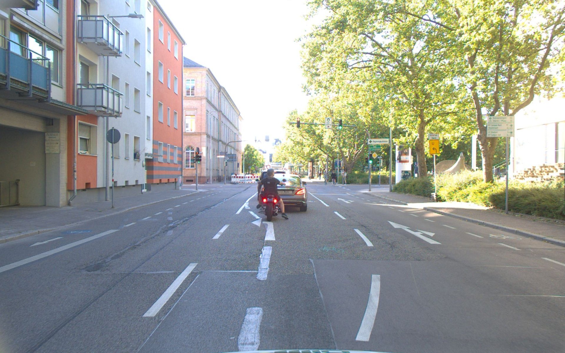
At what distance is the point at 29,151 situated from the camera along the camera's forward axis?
19.1 meters

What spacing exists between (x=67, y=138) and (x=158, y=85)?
1451 centimetres

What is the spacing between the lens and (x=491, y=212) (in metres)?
18.3

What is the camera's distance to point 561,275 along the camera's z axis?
7.55 metres

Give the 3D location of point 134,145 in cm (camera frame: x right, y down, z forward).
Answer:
(-897, -160, 2800)

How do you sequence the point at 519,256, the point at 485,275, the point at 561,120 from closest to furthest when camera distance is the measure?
the point at 485,275, the point at 519,256, the point at 561,120

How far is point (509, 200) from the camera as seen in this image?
18.2m

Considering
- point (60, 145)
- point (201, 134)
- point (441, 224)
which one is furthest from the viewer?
point (201, 134)

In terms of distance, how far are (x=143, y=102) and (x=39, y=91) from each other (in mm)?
15530

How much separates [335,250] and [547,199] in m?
10.2

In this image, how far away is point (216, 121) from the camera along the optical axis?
69531 mm

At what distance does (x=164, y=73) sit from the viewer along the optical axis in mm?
35060

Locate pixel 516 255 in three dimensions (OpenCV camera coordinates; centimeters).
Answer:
(449, 153, 931)

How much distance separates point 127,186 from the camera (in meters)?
27.1

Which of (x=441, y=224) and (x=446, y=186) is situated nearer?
(x=441, y=224)

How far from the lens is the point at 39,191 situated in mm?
19050

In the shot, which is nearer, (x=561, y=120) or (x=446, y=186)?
(x=446, y=186)

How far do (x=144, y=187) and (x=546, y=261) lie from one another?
88.6ft

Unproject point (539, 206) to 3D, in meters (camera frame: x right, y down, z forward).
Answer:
(8.59, 1.06, 16.18)

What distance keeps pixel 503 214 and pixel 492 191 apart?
9.09ft

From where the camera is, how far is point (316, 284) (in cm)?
668

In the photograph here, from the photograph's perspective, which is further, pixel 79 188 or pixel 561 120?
pixel 561 120

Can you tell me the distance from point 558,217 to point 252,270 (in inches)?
467
